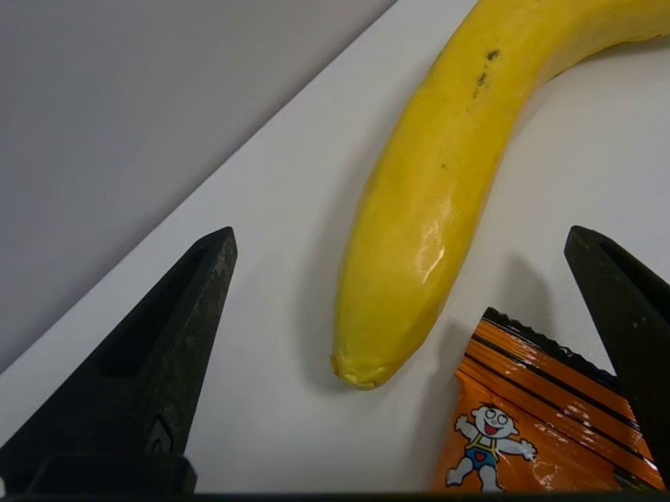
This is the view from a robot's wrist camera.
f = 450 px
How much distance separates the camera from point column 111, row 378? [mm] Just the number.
75
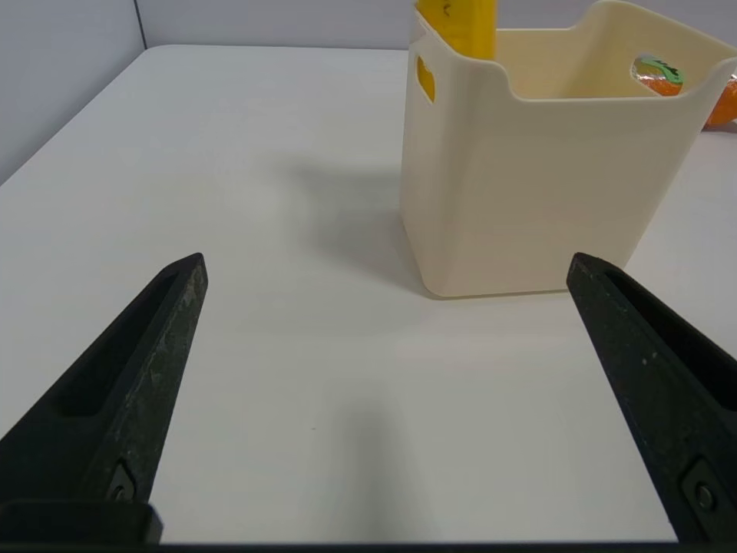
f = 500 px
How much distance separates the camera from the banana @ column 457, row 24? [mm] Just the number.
224
